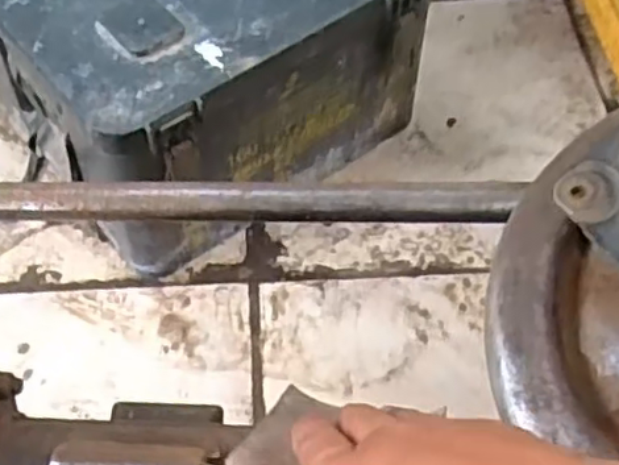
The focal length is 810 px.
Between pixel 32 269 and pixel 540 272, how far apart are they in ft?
1.85

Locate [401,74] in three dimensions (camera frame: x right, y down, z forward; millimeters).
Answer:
(88, -156, 824)

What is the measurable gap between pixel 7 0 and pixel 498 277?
523mm

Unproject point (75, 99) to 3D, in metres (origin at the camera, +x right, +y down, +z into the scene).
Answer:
(-0.190, -0.108, 0.643)

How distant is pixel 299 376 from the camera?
2.471ft

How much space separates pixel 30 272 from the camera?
802 mm

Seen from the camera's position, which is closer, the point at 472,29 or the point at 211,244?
the point at 211,244

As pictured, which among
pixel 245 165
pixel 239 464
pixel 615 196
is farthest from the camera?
pixel 245 165

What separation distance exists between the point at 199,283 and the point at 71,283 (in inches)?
5.12

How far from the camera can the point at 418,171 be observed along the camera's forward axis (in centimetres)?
89.0

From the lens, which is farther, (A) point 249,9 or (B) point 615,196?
(A) point 249,9

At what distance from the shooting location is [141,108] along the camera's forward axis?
0.64 meters

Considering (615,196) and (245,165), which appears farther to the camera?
(245,165)

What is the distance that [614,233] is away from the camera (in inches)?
14.47

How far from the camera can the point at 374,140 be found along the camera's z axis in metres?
0.88

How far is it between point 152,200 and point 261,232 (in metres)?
0.41

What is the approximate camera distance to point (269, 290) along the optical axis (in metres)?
0.80

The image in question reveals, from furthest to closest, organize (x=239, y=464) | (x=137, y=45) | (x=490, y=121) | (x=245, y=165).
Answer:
1. (x=490, y=121)
2. (x=245, y=165)
3. (x=137, y=45)
4. (x=239, y=464)

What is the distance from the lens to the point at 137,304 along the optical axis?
30.88 inches

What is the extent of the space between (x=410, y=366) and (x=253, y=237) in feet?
0.67

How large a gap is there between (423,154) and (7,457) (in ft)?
2.05

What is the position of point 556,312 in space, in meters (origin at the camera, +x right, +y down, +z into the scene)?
(0.110, 0.036, 0.385)

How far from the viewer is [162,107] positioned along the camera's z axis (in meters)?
0.64
